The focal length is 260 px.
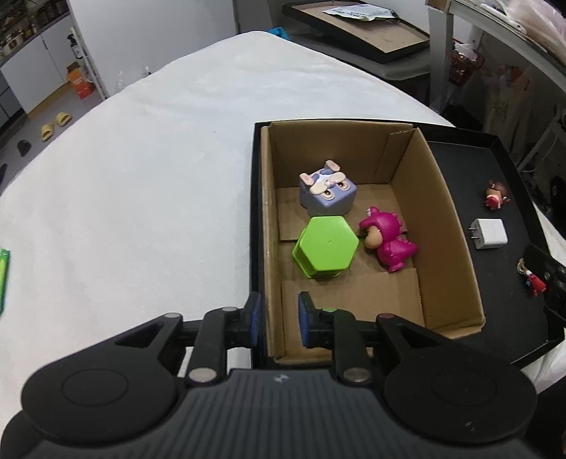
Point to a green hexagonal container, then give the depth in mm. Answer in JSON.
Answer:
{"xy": [323, 250], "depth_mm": 203}

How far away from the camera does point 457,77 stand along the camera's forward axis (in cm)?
43.6

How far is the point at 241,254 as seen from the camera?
0.262 metres

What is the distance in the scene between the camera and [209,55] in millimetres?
487

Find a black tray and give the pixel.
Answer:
(509,318)

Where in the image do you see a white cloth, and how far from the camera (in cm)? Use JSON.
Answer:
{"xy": [159, 177], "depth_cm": 31.8}

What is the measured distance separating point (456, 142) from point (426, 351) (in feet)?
1.265

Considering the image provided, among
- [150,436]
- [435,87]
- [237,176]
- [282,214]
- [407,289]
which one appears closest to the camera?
[150,436]

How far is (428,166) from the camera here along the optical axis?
0.197 m

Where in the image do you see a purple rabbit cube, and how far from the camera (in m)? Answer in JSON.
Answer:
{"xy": [327, 192], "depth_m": 0.236}

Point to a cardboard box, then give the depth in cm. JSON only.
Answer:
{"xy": [438, 226], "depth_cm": 19.2}

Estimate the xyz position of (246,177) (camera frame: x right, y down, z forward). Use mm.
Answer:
(-40, -70, 308)

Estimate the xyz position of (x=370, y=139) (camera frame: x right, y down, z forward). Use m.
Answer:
(0.085, -0.092, 0.226)

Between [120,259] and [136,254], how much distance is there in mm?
23

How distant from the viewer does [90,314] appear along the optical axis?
0.765 feet

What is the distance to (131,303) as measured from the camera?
0.783 ft

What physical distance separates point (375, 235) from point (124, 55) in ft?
4.794

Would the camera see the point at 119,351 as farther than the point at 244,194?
No

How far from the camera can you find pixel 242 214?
283 millimetres

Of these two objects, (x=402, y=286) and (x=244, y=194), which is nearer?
(x=402, y=286)

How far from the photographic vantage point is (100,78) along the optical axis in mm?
948

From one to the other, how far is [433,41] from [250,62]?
1.224 feet
